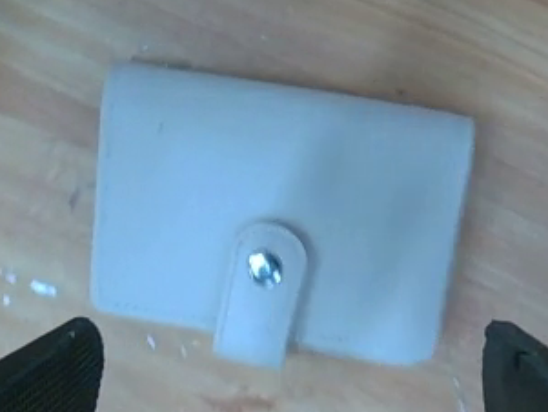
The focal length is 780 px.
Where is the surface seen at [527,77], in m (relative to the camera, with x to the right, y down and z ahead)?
(0.074, -0.037, 0.225)

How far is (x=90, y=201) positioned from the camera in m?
0.248

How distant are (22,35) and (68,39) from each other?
0.014 metres

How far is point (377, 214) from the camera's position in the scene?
22.0cm

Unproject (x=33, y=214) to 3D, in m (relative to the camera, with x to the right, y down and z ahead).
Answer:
(-0.075, 0.003, 0.251)

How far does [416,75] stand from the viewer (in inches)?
9.01

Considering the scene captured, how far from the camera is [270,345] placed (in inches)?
9.04

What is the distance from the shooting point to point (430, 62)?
22.8 centimetres

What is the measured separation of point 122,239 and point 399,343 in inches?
3.41

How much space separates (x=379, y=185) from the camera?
0.716 feet

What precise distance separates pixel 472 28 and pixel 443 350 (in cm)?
9.8

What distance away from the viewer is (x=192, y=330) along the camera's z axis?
25.1 centimetres

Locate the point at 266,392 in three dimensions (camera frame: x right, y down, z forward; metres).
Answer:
(-0.002, 0.061, 0.252)

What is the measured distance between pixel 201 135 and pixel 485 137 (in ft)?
0.272

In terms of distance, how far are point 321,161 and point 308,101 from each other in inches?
0.68

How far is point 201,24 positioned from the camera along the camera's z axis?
0.768ft

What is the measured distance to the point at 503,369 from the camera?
0.126 metres
